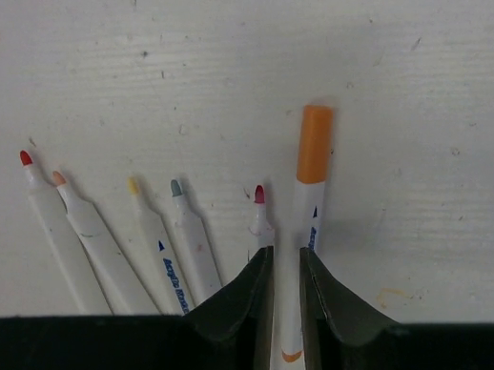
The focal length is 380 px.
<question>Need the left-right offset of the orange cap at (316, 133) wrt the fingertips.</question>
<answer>right 1.2 centimetres</answer>
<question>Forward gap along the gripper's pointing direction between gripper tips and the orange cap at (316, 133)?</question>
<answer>around 3.3 centimetres</answer>
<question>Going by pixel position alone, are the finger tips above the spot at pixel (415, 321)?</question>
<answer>yes</answer>
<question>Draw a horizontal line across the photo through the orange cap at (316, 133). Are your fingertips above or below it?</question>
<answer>below</answer>
